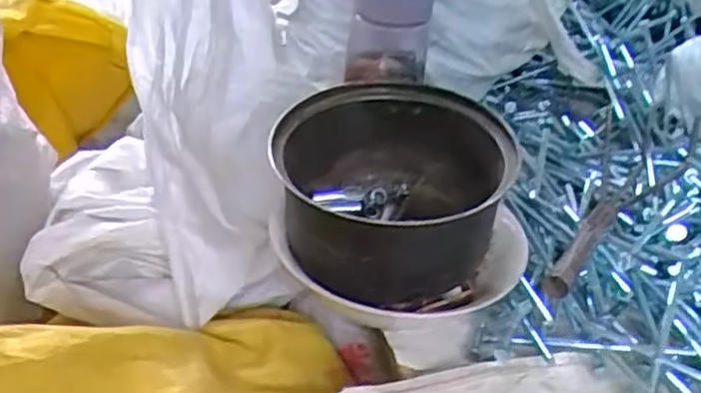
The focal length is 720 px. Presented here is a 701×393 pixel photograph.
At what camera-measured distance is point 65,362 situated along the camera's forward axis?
16.66 inches

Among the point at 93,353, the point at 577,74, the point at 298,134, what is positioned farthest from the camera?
the point at 577,74

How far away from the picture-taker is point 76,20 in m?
0.799

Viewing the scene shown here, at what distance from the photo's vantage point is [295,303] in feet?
2.266

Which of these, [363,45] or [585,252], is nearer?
[585,252]

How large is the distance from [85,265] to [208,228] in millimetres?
98

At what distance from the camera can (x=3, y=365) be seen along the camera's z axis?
38.9cm

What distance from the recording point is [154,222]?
0.566m

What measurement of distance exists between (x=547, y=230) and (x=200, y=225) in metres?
0.303

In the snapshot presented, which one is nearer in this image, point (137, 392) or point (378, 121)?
point (137, 392)

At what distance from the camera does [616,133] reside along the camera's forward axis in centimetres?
84.0

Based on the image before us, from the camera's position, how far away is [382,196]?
2.049 feet

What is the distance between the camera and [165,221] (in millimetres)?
562

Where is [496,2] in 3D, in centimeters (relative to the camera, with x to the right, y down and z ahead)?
(15.5, -20.5, 76.0)

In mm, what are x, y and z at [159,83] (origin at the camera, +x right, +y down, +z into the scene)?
(-158, -94, 594)

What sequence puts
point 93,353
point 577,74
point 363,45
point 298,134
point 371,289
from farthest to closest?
point 577,74 → point 363,45 → point 298,134 → point 371,289 → point 93,353

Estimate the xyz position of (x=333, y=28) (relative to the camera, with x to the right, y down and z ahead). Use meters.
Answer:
(-0.019, -0.184, 0.788)

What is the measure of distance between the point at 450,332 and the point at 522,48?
0.420 meters

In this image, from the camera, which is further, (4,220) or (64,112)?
(64,112)

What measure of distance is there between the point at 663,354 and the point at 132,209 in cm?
41.8

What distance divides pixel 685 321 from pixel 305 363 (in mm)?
301

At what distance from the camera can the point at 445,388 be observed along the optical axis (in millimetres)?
497

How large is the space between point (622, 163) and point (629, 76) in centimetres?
19.4
